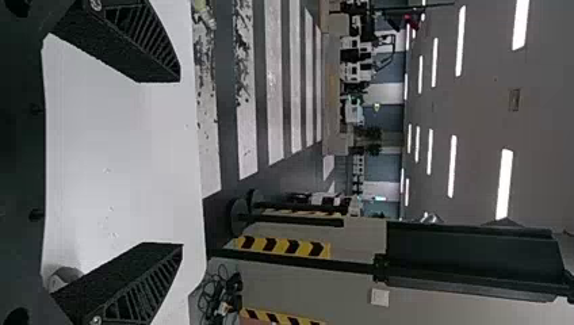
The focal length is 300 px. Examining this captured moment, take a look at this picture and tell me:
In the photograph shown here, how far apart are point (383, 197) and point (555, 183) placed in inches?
426.67

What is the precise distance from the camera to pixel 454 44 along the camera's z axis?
5.96 metres

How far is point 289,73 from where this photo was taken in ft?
12.61

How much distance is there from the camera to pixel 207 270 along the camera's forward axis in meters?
2.04

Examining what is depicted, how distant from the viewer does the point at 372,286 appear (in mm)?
2160

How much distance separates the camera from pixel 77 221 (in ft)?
1.14

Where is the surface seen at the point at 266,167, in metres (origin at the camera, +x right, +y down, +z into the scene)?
(-0.270, 0.063, 3.110)

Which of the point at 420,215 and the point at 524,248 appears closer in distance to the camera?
the point at 524,248

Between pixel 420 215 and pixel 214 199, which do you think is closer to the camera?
pixel 214 199

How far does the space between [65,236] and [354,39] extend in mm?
9108

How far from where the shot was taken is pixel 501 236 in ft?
4.38

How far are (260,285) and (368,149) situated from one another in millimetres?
11507

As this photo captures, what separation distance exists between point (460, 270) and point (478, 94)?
412.0 centimetres

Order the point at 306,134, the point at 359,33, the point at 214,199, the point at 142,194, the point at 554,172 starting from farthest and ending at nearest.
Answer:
the point at 359,33
the point at 306,134
the point at 554,172
the point at 214,199
the point at 142,194

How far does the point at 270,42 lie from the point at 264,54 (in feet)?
0.76

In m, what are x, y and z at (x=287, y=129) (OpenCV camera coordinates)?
(-0.052, -0.419, 3.865)

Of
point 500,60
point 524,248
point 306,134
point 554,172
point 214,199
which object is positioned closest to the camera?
point 524,248

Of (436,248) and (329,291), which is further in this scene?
(329,291)

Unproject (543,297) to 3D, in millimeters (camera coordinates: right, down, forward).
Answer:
(1111, 600, 1289)

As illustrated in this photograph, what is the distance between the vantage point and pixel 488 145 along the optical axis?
4.10 meters

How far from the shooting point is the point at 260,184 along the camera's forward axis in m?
2.98

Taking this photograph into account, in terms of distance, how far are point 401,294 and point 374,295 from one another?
7.57 inches

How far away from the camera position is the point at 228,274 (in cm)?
234.1
